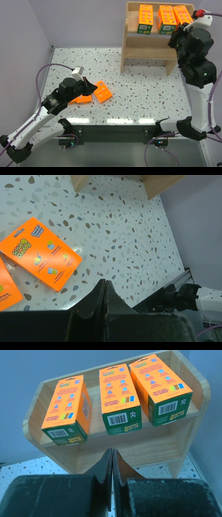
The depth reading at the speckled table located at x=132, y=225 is 57 centimeters.
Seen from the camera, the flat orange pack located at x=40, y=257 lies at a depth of 31 centimeters.
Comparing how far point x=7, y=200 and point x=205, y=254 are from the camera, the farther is point x=205, y=254.
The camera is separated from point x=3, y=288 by 26 centimeters.
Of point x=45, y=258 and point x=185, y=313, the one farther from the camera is point x=185, y=313.
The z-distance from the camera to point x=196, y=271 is 74 centimeters.
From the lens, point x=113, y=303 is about 9 centimeters away.
